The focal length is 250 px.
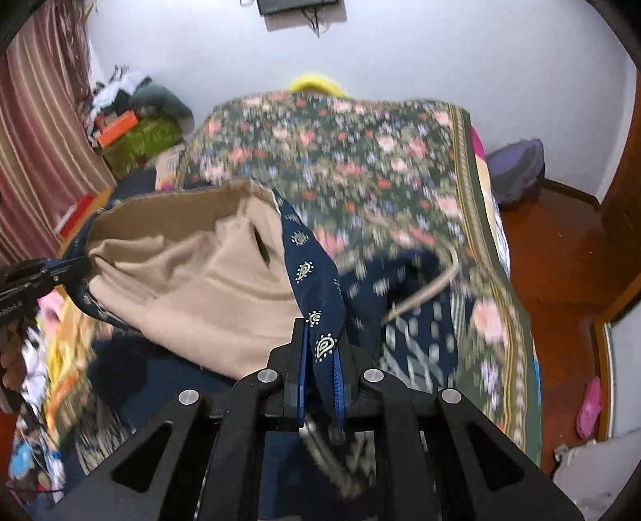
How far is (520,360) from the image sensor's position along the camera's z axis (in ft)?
0.608

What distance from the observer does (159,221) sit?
0.618 feet

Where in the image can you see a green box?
[139,141]

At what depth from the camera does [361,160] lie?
0.499m

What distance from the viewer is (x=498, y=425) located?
0.468 feet

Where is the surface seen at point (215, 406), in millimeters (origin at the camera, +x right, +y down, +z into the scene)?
(-31, 44, 61)

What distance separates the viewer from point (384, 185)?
454 mm

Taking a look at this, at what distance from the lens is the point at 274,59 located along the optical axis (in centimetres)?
101.8

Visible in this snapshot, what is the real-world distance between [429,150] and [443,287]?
0.416 m

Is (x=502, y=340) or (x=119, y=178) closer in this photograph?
(x=502, y=340)

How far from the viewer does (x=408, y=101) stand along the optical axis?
0.541 m

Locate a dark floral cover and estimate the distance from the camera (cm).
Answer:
(355, 157), 50.4 cm

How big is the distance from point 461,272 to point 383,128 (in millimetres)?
405

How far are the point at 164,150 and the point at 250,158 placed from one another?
4.536 ft

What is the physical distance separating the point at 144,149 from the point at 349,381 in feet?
5.673

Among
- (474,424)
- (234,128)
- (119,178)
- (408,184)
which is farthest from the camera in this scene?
(119,178)

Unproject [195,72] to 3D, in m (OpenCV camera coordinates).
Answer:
(-0.762, -1.170, 1.091)

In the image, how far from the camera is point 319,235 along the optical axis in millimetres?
290

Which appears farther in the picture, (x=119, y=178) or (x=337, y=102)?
(x=119, y=178)
